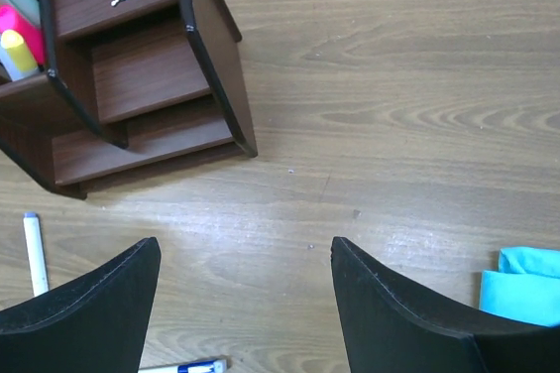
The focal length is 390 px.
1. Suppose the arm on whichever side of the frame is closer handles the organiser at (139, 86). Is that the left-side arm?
yes
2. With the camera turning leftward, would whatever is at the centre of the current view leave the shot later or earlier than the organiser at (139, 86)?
earlier
